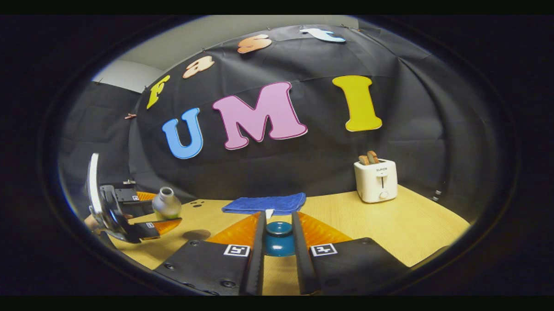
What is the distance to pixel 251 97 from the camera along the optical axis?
0.57 m

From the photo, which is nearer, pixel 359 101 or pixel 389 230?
pixel 389 230

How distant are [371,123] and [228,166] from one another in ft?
2.15

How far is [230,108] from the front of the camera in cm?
60.1

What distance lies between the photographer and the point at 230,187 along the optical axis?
727 millimetres

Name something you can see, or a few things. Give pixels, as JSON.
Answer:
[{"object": "bottle", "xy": [166, 203]}]

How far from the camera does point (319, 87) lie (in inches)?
19.31

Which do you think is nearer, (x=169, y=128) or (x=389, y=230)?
(x=389, y=230)

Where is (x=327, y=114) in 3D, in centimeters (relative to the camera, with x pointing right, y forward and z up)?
(18.4, 51.3, 17.4)

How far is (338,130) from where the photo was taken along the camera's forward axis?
51.9 centimetres

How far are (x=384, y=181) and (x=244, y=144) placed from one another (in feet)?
1.83

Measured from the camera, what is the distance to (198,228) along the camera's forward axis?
440mm

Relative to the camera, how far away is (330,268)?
0.05m

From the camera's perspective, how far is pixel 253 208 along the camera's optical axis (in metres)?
0.59

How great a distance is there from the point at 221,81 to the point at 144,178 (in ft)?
2.98

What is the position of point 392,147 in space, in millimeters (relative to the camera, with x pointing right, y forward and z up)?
(462, 476, 51)

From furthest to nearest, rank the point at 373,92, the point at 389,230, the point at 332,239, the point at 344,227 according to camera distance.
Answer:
1. the point at 373,92
2. the point at 344,227
3. the point at 389,230
4. the point at 332,239

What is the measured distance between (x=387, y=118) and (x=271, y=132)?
47.1cm
